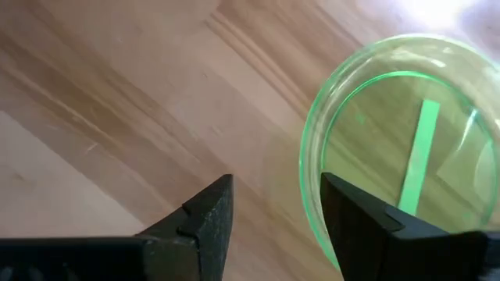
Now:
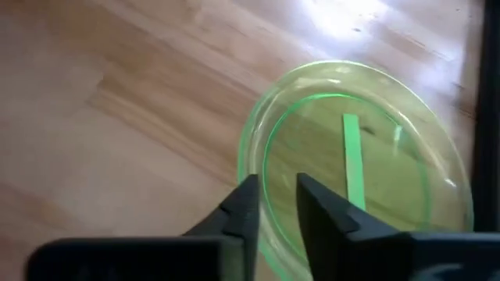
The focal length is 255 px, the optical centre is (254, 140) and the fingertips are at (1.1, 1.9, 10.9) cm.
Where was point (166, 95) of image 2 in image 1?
[276, 31]
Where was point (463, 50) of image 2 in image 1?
out of view
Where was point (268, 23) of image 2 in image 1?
out of view
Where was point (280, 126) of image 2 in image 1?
[354, 97]
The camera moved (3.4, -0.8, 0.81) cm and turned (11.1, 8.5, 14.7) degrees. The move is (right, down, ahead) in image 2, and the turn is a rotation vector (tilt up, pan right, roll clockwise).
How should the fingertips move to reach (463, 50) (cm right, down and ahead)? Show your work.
In image 1: out of view, so can't triangulate
Depth ≈ 23.8 cm
Right of the camera ≈ 19.7 cm
Down from the camera ≈ -8.6 cm
Offset = (right, down, depth) - fingertips = (19.7, -8.6, 23.8) - (1.1, 1.9, 10.9) = (18.6, -10.5, 12.9) cm
Between the fingers? no
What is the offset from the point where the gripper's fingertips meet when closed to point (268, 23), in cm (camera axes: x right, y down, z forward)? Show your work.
In image 1: out of view, so can't triangulate
Depth ≈ 19.6 cm
Right of the camera = (x - centre x) * depth / focal length = (268 - 254) * 19.6 / 255 = 1.1 cm
Down from the camera = (y - centre y) * depth / focal length = (23 - 140) * 19.6 / 255 = -9.0 cm
Offset = (right, down, depth) - fingertips = (1.1, -9.0, 19.6) - (1.1, 1.9, 10.9) = (0.0, -10.9, 8.7) cm
Between the fingers? no
